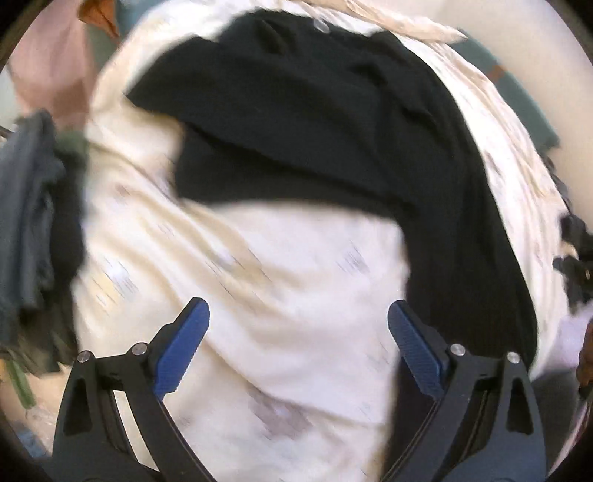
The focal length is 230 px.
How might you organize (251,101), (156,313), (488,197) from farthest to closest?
(488,197) > (251,101) > (156,313)

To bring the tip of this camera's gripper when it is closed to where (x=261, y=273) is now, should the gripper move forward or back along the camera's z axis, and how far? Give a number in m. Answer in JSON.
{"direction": "forward", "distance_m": 0.038}

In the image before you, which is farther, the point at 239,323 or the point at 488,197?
the point at 488,197

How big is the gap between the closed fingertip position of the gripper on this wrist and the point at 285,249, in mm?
57

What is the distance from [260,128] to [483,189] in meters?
0.325

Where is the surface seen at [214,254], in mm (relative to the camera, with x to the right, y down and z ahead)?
(-62, 11, 164)

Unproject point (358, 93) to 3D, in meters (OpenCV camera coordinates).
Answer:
(0.083, -0.194, 0.251)

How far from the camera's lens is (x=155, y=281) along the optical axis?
0.153 metres

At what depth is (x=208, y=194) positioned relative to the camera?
17.1cm

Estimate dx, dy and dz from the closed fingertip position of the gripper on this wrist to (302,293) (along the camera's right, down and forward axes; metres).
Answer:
(0.005, 0.006, 0.043)

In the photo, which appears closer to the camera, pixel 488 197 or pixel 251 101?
pixel 251 101

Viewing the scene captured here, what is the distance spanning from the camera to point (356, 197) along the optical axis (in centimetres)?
20.6

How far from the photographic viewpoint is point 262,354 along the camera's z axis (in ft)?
0.499

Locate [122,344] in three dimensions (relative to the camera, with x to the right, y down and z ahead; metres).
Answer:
(-0.144, 0.087, 0.134)

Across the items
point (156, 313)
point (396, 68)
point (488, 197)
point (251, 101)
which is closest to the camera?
point (156, 313)

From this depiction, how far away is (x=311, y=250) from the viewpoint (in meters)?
0.185

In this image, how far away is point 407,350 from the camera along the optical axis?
0.269 ft

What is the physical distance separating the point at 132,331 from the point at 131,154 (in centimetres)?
16.5

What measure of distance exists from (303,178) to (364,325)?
0.451 feet

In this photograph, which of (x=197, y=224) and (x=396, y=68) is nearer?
(x=197, y=224)

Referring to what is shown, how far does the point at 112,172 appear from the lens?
161 millimetres

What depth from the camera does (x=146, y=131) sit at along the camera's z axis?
18.5 cm

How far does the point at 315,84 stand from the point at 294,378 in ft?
1.006

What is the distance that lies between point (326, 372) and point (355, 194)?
15.9 cm

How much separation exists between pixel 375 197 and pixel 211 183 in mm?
150

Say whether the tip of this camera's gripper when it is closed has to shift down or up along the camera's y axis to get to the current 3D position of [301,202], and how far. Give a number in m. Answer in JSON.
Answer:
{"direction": "up", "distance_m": 0.066}

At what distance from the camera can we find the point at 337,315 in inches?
6.89
